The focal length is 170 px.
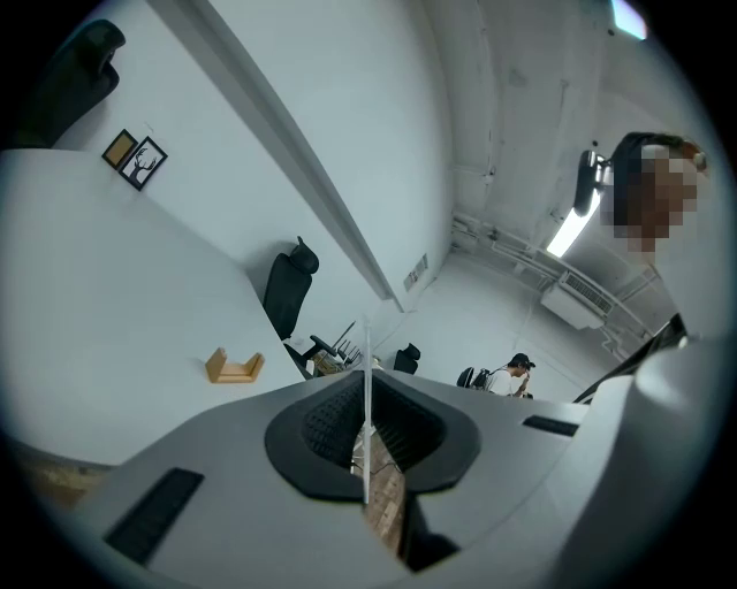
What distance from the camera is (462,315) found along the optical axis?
2506mm

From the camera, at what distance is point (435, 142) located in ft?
4.219

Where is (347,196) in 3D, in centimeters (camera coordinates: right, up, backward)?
(-12.2, 61.9, -102.8)

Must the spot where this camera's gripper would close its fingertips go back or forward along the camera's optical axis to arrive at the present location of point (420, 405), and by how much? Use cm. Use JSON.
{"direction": "back", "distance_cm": 4.3}

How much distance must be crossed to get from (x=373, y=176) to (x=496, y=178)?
63.01 inches

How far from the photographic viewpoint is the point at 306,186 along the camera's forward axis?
37.79 inches

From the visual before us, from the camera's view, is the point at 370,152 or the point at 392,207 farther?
the point at 392,207

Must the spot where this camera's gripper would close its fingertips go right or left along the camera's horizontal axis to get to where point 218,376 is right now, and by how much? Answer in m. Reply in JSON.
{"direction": "left", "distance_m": 0.270}

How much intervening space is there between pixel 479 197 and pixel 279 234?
2301mm

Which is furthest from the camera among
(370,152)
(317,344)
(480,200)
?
(480,200)

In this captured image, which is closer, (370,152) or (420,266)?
(370,152)

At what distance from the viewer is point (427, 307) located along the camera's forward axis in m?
2.745

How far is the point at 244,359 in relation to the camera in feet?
1.162

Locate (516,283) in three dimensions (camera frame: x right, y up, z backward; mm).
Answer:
(2484, 149, -2357)

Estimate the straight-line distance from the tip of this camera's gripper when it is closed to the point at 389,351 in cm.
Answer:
270.8

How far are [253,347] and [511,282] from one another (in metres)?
3.380

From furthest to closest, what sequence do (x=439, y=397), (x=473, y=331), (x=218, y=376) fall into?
(x=473, y=331) → (x=218, y=376) → (x=439, y=397)

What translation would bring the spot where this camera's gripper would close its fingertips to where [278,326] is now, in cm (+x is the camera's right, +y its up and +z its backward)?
(-56.1, -15.8, -90.5)

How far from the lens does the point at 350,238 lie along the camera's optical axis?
4.700 feet

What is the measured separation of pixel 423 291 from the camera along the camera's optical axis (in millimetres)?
2870

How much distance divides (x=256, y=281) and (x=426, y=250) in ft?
6.595

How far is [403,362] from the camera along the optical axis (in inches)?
91.08

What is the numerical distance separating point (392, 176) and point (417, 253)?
3.578 feet

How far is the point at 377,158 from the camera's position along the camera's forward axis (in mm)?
1014

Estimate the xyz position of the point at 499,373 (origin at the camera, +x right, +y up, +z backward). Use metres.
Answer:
(1.363, -0.832, -1.438)

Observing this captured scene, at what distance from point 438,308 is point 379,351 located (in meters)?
1.166

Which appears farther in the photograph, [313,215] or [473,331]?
[473,331]
